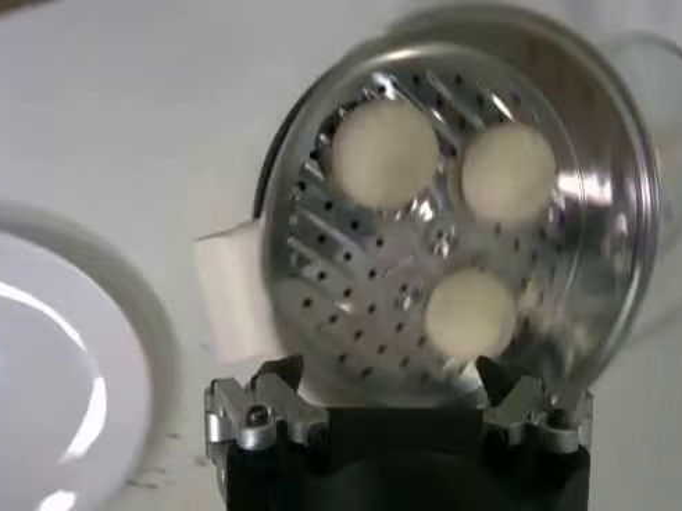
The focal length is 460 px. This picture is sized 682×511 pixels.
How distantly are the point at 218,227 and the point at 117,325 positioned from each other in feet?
0.43

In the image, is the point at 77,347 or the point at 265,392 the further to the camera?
the point at 77,347

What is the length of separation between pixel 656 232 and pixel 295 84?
1.136 feet

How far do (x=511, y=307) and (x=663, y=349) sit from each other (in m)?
0.43

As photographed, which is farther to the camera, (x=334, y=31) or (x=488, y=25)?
(x=334, y=31)

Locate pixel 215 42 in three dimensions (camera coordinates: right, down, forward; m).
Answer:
(-0.115, -0.197, 0.435)

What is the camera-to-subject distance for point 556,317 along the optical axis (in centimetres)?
39.2

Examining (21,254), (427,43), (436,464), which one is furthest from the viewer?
(21,254)

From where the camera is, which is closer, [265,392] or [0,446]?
[265,392]

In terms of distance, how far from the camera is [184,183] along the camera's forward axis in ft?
1.47

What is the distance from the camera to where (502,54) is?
32.9 centimetres

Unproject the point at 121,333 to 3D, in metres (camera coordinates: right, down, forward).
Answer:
(-0.205, 0.074, 0.443)

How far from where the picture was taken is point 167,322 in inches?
18.27

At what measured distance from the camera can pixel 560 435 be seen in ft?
0.46

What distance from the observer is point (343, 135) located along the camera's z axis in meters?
0.32

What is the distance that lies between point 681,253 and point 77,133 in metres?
0.76

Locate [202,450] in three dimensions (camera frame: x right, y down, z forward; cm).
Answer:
(-14.7, 20.7, 49.5)

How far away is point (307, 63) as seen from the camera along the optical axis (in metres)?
0.46

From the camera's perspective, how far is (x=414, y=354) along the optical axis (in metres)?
0.38

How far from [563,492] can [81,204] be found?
0.44 metres

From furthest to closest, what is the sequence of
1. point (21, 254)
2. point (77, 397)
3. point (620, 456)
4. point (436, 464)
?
point (620, 456) > point (77, 397) > point (21, 254) > point (436, 464)

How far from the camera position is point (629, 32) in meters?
0.55

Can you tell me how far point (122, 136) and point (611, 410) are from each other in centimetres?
70.3
